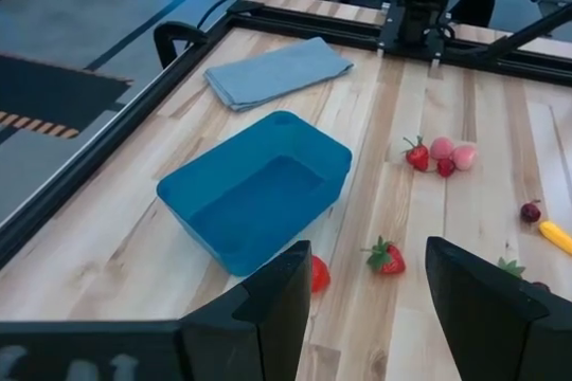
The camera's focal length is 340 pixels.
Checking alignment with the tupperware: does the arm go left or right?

left

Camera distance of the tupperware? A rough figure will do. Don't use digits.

four hundred thirty-six millimetres

